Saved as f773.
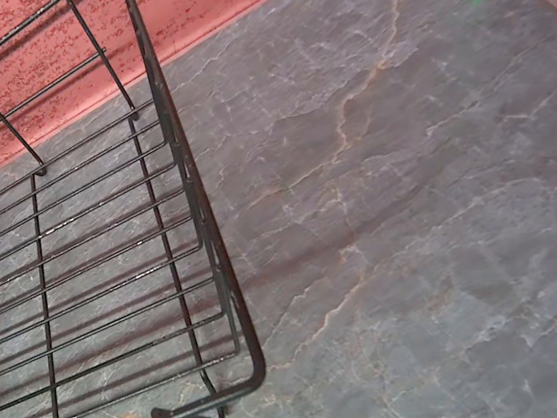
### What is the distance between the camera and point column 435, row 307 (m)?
about 0.31 metres

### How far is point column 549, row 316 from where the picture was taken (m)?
about 0.30 metres

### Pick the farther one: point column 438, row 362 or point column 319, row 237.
point column 319, row 237

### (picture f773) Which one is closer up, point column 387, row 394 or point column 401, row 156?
point column 387, row 394

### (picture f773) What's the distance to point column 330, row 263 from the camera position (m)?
about 0.34 metres

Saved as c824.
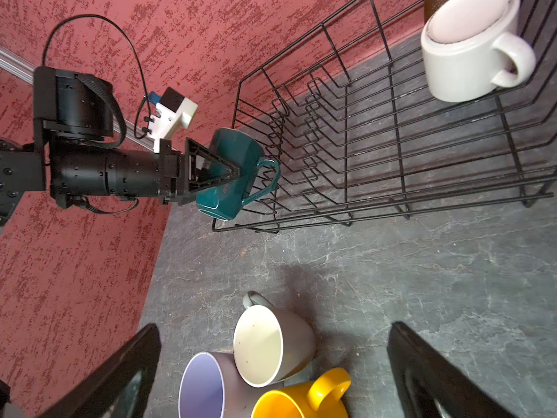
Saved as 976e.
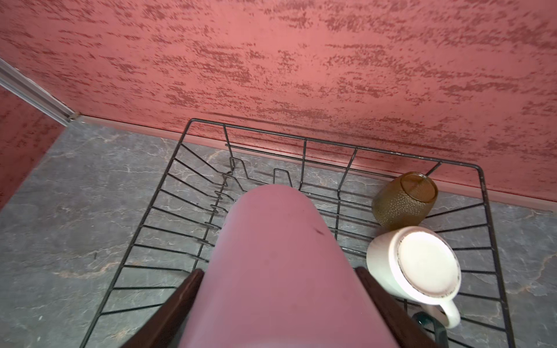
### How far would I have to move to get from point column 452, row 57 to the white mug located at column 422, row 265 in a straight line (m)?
about 0.22 metres

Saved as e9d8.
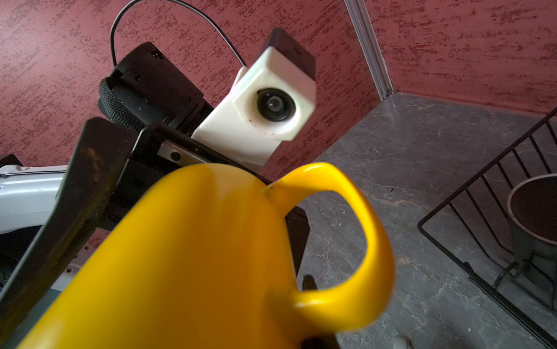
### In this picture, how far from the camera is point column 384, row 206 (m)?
about 0.45 metres

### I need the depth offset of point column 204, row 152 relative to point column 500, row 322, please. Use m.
about -0.11 metres

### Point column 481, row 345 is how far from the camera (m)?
about 0.26 metres

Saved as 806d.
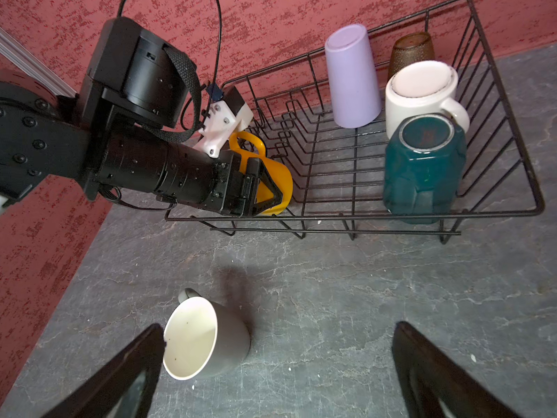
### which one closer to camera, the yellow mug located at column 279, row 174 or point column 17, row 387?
the yellow mug located at column 279, row 174

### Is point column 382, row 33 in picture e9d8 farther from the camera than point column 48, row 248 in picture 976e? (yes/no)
yes

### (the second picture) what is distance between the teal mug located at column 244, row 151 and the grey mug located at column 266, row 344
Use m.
about 0.26 metres

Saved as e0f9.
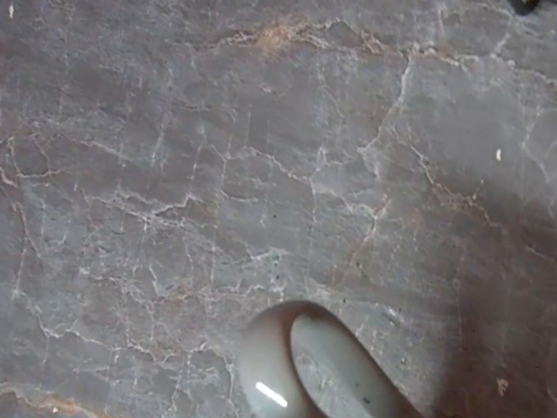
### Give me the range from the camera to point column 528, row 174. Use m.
about 0.19 metres

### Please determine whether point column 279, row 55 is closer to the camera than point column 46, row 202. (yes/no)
yes

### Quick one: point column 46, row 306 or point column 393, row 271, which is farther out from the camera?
point column 46, row 306

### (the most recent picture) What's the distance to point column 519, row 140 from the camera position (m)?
about 0.20 metres

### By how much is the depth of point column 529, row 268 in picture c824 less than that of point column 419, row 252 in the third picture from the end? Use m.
0.11 metres

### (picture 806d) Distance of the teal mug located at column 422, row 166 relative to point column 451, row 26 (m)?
about 0.34 metres

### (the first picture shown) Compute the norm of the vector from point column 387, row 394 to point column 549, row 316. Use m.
about 0.09 metres

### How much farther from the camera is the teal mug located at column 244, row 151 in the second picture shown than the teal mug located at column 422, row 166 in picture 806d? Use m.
0.10 metres

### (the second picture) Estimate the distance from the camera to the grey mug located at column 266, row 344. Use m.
about 0.34 metres

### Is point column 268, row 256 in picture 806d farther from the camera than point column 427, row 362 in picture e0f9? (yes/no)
yes

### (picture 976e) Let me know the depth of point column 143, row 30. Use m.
about 0.26 metres

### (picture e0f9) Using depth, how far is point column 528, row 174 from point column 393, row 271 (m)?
about 0.06 metres

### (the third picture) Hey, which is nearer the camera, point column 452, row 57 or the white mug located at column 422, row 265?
point column 452, row 57

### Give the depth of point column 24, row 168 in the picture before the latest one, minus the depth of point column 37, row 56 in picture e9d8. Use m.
-0.33 metres

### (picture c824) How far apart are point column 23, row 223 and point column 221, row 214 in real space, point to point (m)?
about 0.59 metres

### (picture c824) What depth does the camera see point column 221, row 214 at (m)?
about 0.33 metres

